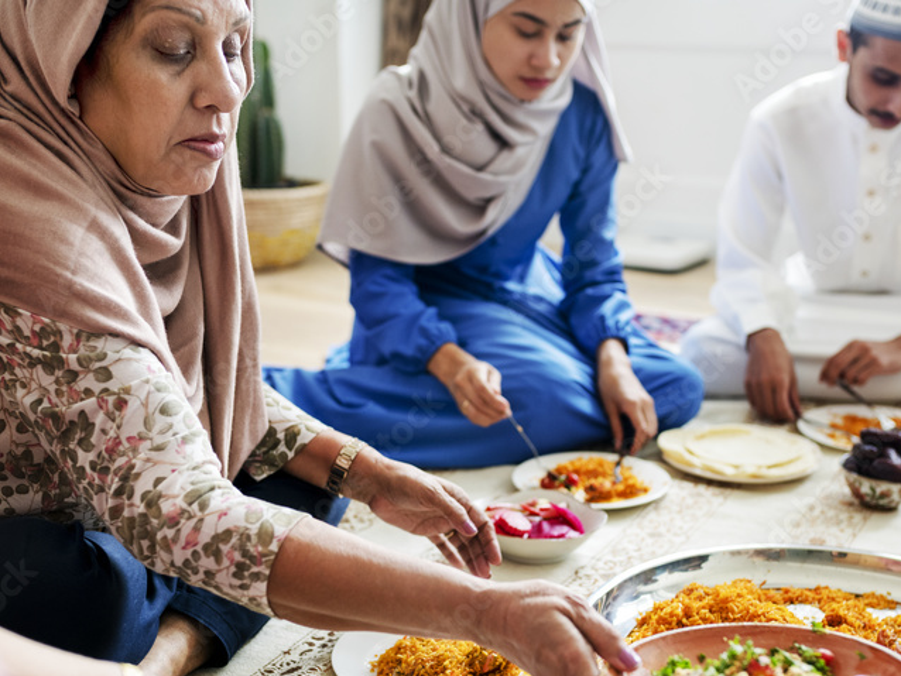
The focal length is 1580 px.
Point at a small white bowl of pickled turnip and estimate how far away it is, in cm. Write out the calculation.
Position in the image: (543, 524)
Edges: (492, 524), (607, 518)
Apparent size = √((607 − 492)² + (524 − 518)²) = 115 px
Physical size ≈ 13.4 cm
Distance from the camera = focal length × physical size / apparent size = 1580 × 13.4 / 115 = 184.1 cm
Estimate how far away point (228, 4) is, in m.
1.39
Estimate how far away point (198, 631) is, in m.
1.56
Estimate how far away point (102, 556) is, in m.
1.47
